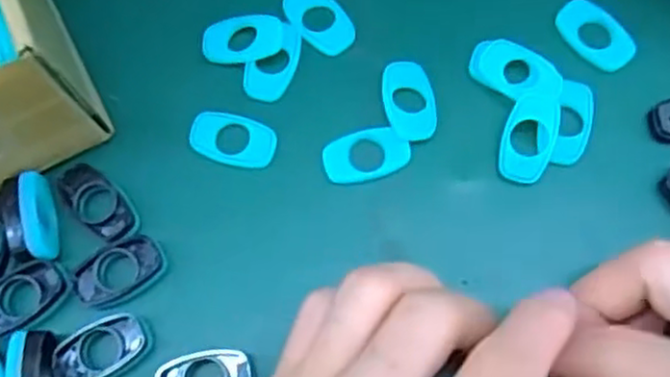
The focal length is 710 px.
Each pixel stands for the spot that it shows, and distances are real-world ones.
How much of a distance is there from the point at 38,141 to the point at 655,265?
21.2cm

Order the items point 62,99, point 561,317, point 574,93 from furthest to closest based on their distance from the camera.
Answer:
point 574,93 > point 62,99 > point 561,317

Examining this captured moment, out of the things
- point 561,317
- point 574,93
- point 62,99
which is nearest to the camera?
point 561,317

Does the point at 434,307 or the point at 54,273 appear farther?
the point at 54,273

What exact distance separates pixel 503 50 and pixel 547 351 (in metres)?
0.124

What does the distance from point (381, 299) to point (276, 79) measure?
109 millimetres

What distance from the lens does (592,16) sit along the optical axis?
277 mm

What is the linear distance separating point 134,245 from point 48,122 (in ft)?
0.170

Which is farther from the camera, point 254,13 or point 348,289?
point 254,13

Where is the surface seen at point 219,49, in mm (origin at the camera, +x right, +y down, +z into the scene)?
(-45, -55, 280)

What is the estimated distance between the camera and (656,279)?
213 mm

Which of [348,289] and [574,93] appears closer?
[348,289]

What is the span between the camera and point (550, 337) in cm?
20.0

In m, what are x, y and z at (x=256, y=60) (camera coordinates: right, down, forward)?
(-0.031, -0.050, 0.278)

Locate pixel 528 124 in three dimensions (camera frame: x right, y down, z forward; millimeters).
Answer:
(72, -24, 264)

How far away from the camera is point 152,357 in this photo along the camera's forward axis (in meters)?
0.256

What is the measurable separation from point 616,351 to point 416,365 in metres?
0.059

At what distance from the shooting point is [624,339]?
7.96 inches

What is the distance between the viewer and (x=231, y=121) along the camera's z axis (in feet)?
0.898

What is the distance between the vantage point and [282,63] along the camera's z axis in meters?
0.279

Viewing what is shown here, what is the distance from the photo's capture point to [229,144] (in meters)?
0.269

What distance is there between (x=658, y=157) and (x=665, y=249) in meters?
0.064

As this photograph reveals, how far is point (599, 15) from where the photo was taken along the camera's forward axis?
0.277 m
